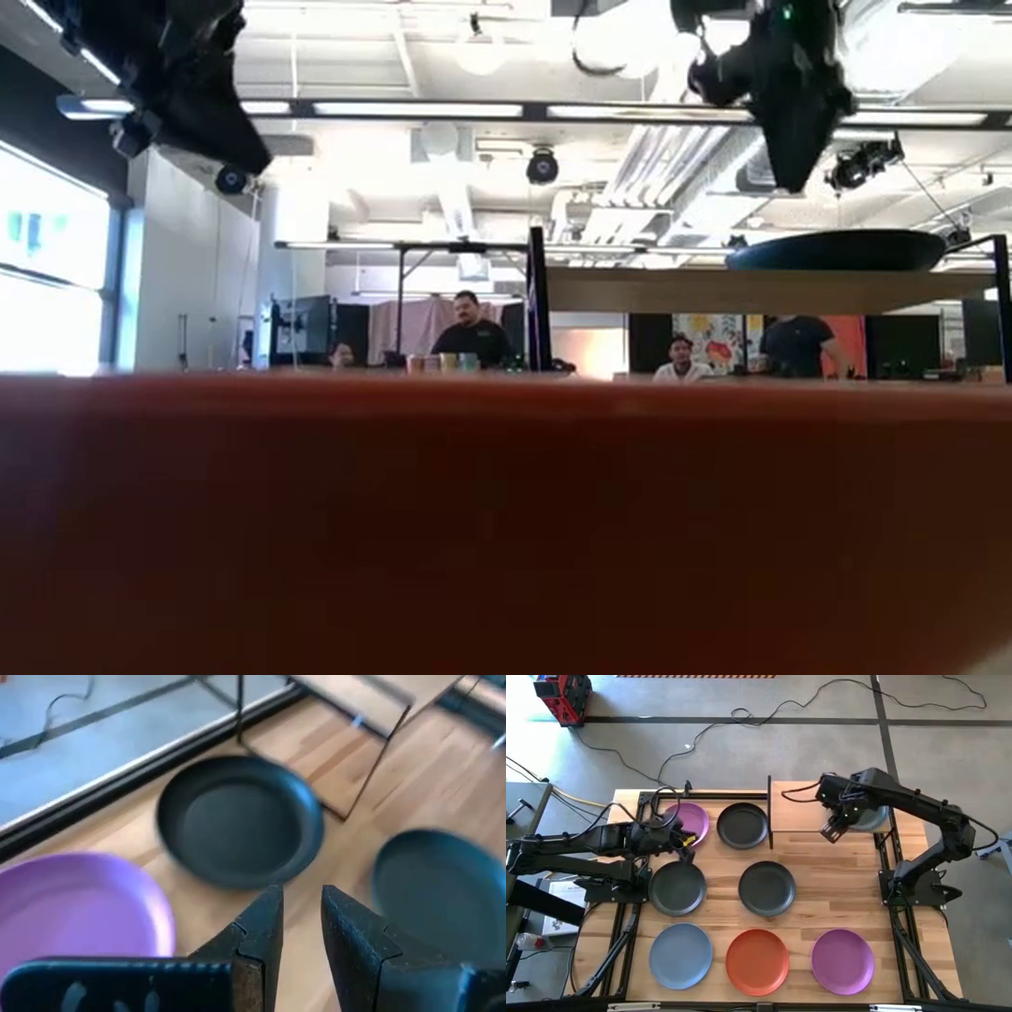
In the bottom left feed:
sideways offset of the purple plate at 66,908 from fingertips:
left 22 cm
the purple plate at 66,908 camera range:
29 cm
